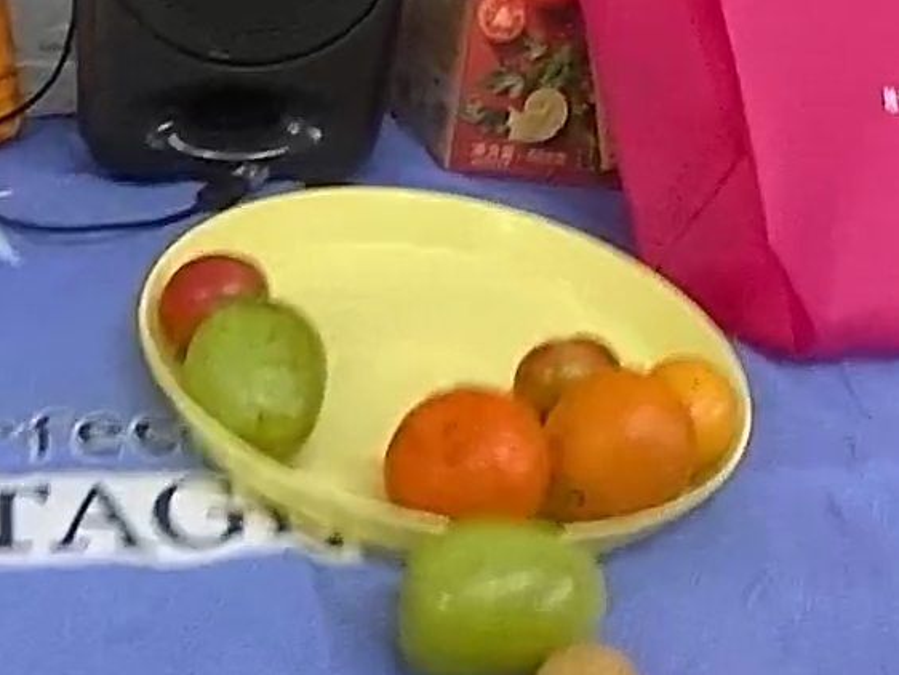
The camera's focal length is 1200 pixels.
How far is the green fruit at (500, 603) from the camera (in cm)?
25.6
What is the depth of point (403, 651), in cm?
25.7
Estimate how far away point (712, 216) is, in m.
0.395
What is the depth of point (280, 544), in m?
0.287
